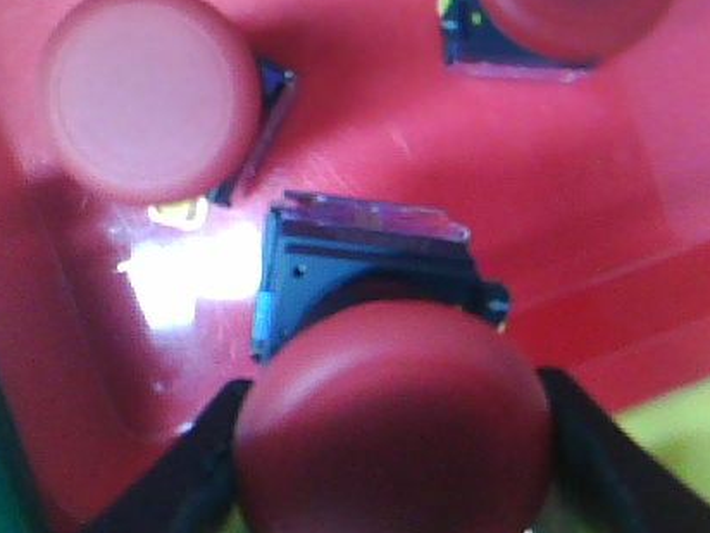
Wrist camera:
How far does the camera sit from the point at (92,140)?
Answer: 14.5 cm from the camera.
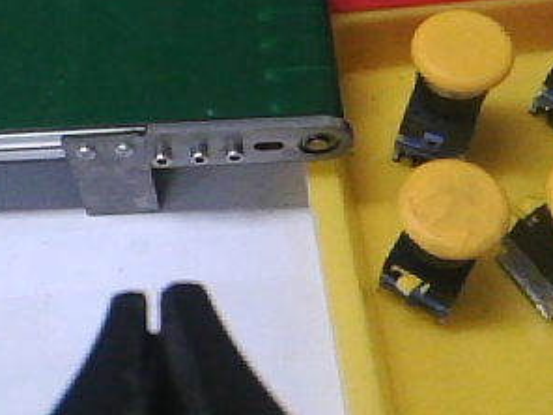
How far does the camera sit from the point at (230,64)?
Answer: 36.7 cm from the camera.
